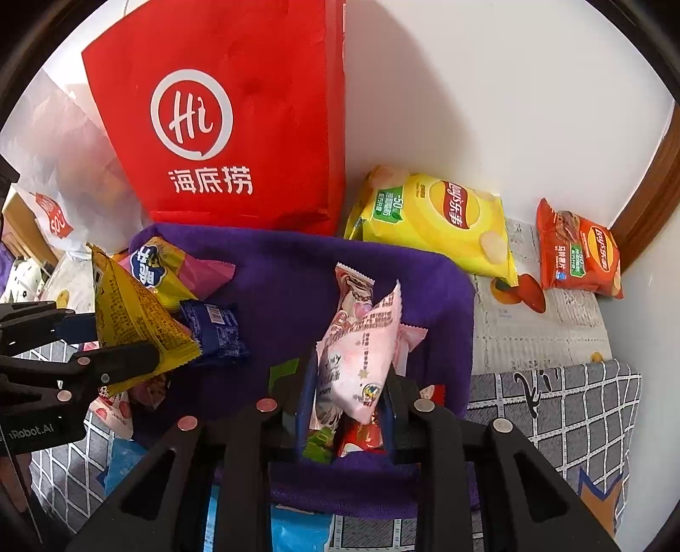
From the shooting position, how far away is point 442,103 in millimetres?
209

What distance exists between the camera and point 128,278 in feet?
0.360

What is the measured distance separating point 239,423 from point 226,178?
19.5cm

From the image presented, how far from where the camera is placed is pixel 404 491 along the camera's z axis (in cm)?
13.3

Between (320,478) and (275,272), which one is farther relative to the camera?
(275,272)

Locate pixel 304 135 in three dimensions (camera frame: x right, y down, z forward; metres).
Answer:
(-0.028, -0.103, 0.153)

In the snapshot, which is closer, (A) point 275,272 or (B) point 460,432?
(B) point 460,432

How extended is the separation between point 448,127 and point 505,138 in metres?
0.072

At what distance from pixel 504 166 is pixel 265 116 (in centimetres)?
27.5

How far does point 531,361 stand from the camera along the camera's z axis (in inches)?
7.79

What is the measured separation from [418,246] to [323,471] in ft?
0.667

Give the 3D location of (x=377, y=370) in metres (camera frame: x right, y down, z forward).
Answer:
(0.011, 0.028, 0.085)

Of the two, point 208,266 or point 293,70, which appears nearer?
point 293,70

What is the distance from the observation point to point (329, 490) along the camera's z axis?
13.1cm

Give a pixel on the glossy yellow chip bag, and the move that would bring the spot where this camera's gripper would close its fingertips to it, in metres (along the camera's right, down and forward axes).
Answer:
(437, 225), offset (0.087, -0.097, 0.107)

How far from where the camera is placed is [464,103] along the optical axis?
20.4 centimetres

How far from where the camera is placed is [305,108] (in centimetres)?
13.5

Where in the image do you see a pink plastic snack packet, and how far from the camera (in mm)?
(361, 353), 93 mm

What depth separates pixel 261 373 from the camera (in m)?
0.190
